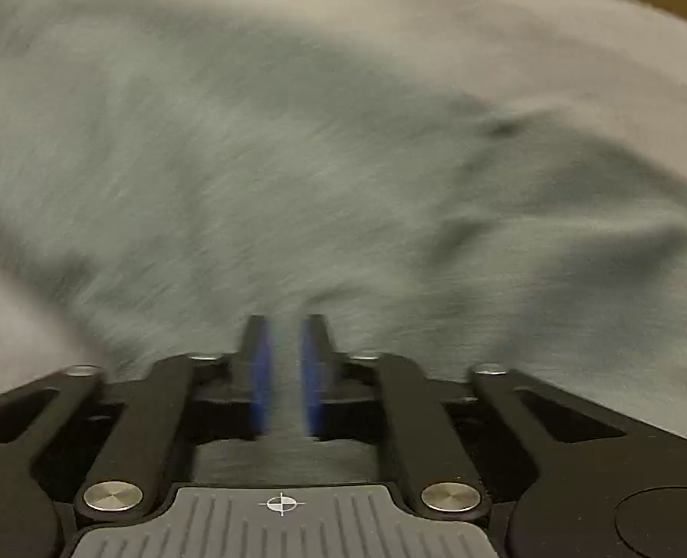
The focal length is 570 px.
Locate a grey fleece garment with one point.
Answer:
(244, 148)

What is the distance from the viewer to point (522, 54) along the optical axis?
37.5cm

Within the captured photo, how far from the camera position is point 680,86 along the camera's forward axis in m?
0.375

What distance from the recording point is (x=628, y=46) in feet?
1.356

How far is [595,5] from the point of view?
18.70 inches

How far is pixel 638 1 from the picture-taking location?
4.057ft

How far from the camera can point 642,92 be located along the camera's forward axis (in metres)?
0.358

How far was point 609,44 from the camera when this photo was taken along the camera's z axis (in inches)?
16.15
